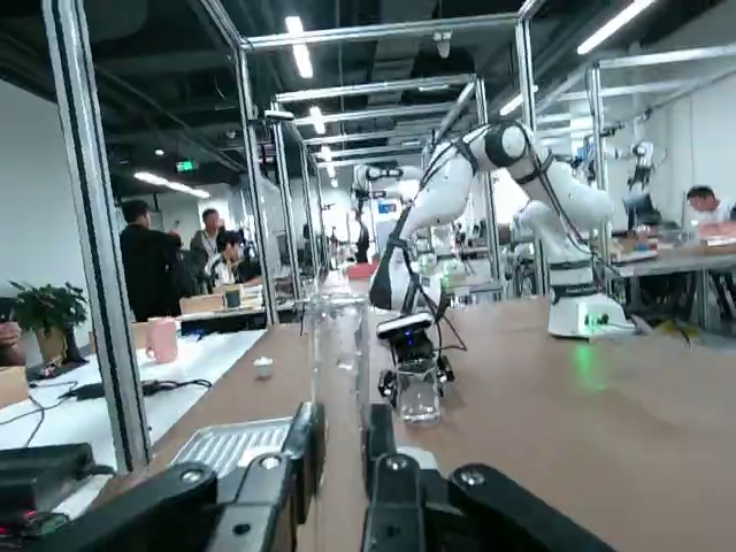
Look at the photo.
Prompt: the spot at <122, 306> or the spot at <589, 87> nearer to camera
Answer in a sentence.
Response: It looks like the spot at <122, 306> is nearer.

Prompt: the spot at <483, 528> or the spot at <63, 484> nearer to camera
Answer in a sentence.
Response: It looks like the spot at <483, 528> is nearer.

Prompt: the spot at <201, 309> or the spot at <629, 468> nearer to camera
Answer in a sentence.
Response: It looks like the spot at <629, 468> is nearer.

Prompt: depth of the spot at <575, 450>
Tell me briefly.
Response: Close to 631 millimeters.

Prompt: How far would I have to move to get from the spot at <122, 306> to the spot at <589, 87> in a straight line? Tell me briefly.
Response: Close to 2909 millimeters.

